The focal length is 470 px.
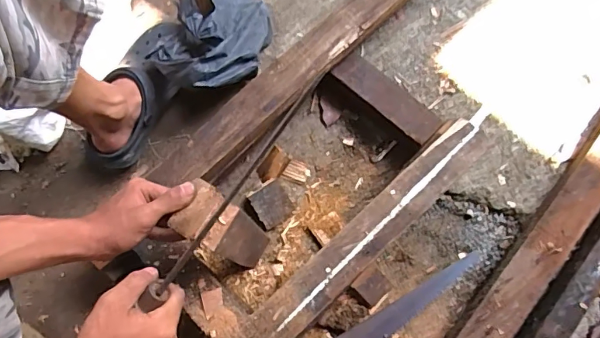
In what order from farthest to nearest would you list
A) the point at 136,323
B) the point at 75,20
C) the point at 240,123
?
the point at 240,123
the point at 75,20
the point at 136,323

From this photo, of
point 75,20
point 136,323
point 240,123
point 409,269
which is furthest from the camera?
point 409,269

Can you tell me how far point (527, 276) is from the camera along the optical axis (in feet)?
2.50

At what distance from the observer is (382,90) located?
82.6 centimetres

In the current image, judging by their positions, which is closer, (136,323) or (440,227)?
(136,323)

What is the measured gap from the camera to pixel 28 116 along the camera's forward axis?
0.72 metres

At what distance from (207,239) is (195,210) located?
6.9 cm

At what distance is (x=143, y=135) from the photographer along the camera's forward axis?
30.24 inches

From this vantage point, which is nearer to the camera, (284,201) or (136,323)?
(136,323)

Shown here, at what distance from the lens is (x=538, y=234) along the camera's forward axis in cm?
77.6

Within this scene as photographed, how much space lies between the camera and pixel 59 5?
19.22 inches

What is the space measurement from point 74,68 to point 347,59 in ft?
1.49

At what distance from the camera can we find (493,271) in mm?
807

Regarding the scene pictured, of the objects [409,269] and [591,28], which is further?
[591,28]

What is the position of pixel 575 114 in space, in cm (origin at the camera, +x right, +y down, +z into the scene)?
(47.0, -9.0, 90.3)

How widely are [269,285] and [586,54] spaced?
0.71m

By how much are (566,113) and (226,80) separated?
1.957ft

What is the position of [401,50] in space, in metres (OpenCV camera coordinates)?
(0.177, -0.212, 0.910)

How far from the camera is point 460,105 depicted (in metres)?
0.89

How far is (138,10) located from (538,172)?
766 mm

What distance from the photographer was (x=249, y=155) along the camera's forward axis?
81.7 centimetres

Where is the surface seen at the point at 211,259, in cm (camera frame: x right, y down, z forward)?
(-15.0, 15.4, 76.5)

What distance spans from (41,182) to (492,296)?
77.2 centimetres
